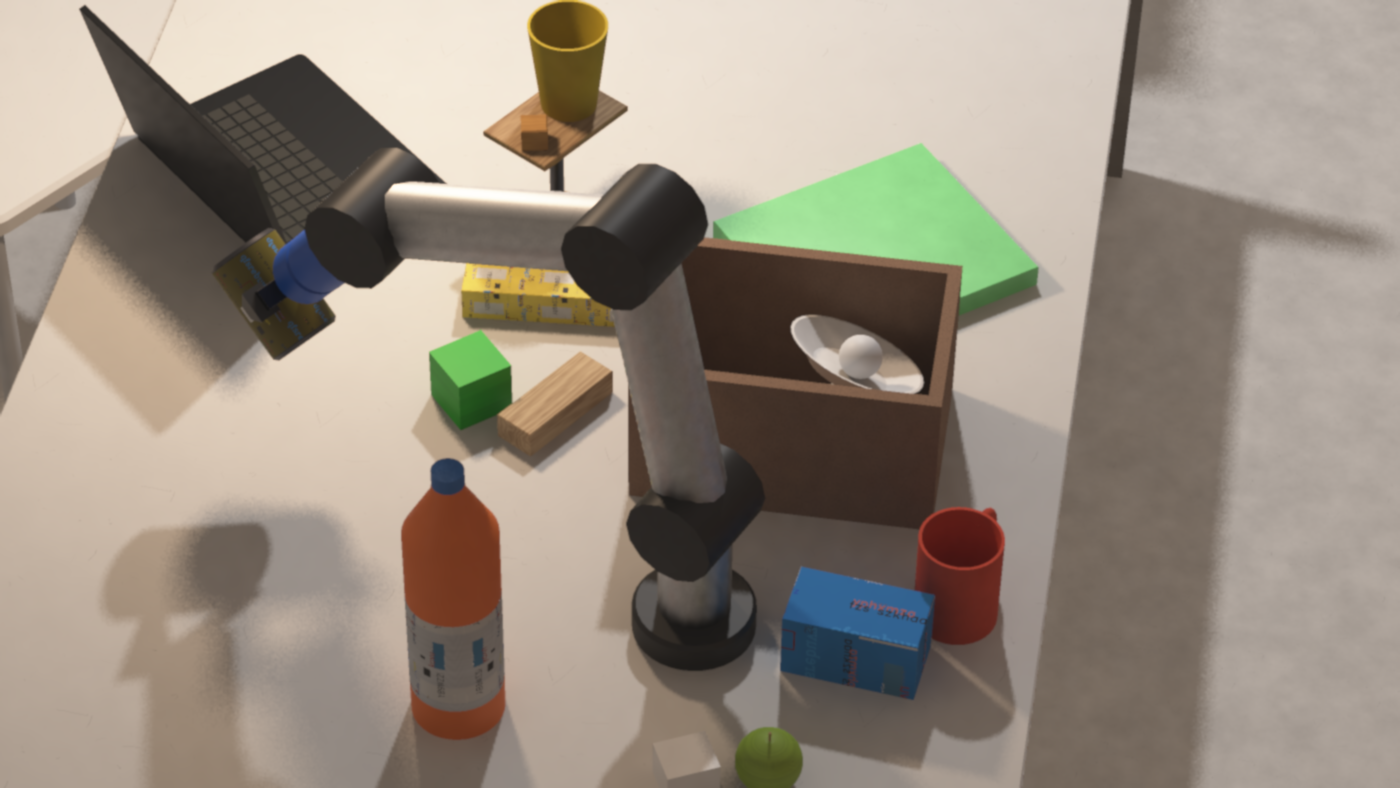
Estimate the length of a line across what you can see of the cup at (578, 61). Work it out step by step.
True span: about 7.1 cm
Opposite edges: (533, 61), (603, 61)
Span in the image = 603 - 533 = 70 px
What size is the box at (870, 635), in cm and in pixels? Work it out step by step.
True span: about 13.8 cm
Opposite edges: (783, 617), (929, 648)
Span in the image = sqrt((929 - 783)^2 + (648 - 617)^2) = 149 px
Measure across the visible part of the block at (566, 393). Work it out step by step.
True span: about 12.9 cm
Opposite edges: (507, 440), (603, 365)
Span in the image = sqrt((603 - 507)^2 + (440 - 365)^2) = 122 px
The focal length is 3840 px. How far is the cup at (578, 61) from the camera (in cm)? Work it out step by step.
Depth = focal length * true span / span in the image = 3840 * 7.1 / 70 = 389.5 cm
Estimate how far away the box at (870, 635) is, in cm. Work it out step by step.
Depth = focal length * true span / span in the image = 3840 * 13.8 / 149 = 355.7 cm
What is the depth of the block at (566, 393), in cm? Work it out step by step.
Depth = focal length * true span / span in the image = 3840 * 12.9 / 122 = 406.0 cm
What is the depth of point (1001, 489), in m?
3.789
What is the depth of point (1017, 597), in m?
3.686
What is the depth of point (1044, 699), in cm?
444.3
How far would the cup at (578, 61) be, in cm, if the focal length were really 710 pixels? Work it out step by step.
Depth = focal length * true span / span in the image = 710 * 7.1 / 70 = 72.0 cm
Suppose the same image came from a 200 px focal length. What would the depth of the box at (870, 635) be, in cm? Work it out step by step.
Depth = focal length * true span / span in the image = 200 * 13.8 / 149 = 18.5 cm
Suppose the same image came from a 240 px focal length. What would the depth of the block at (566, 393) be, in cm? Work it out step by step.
Depth = focal length * true span / span in the image = 240 * 12.9 / 122 = 25.4 cm
